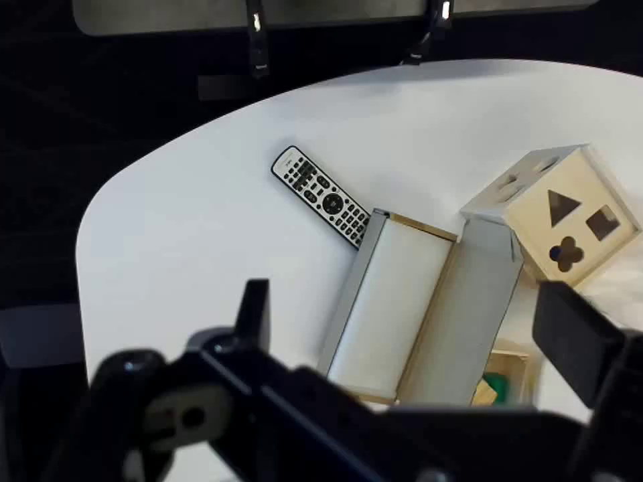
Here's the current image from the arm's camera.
required jaw opening for the remote control at pixel (295, 168) (m): 0.049
the remote control at pixel (295, 168) z-depth (m): 0.694
the remote control at pixel (295, 168) maximum length (m): 0.163
